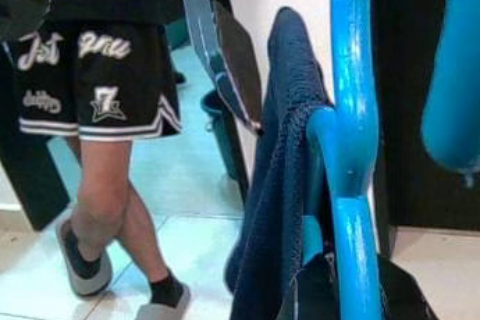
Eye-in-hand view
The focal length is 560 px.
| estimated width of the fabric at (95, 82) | 0.27 meters |
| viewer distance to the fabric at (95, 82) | 0.95 meters |
